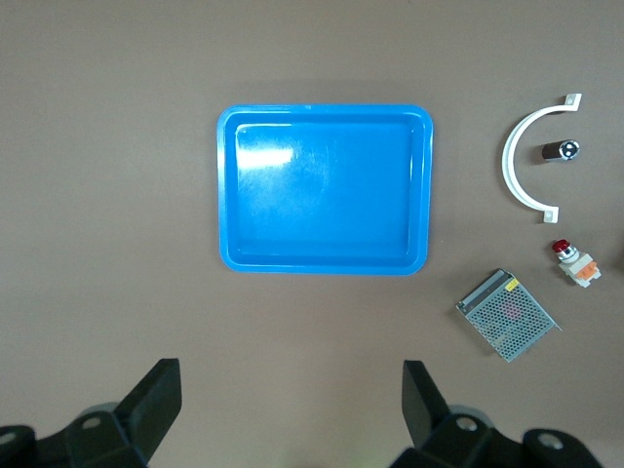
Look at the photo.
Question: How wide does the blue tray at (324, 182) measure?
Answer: 33.6 cm

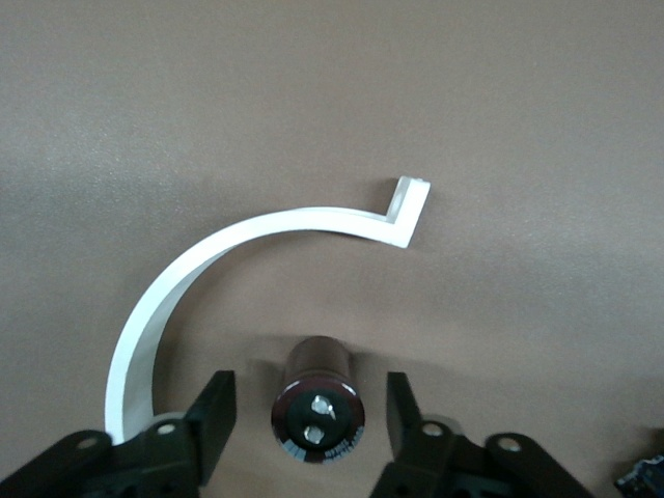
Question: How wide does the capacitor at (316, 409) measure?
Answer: 2.5 cm

